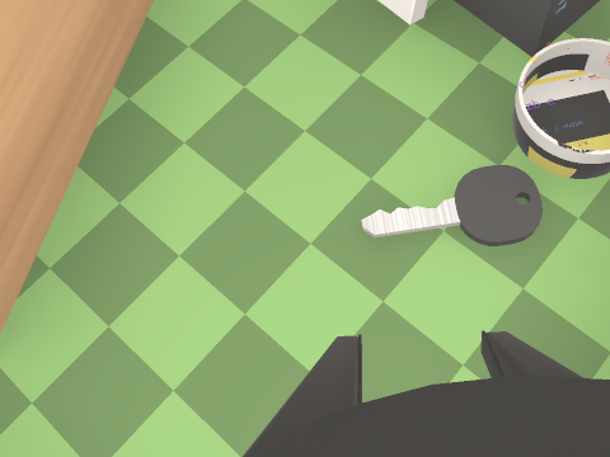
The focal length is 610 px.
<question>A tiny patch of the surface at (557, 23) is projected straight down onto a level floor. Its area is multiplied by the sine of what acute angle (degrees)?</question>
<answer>0 degrees.</answer>
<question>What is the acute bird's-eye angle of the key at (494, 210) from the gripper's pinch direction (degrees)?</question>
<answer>7 degrees.</answer>
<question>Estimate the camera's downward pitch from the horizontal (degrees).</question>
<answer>65 degrees.</answer>
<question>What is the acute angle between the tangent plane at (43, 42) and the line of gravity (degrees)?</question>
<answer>0 degrees.</answer>
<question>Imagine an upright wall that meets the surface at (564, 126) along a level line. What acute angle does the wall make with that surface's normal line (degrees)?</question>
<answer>0 degrees.</answer>
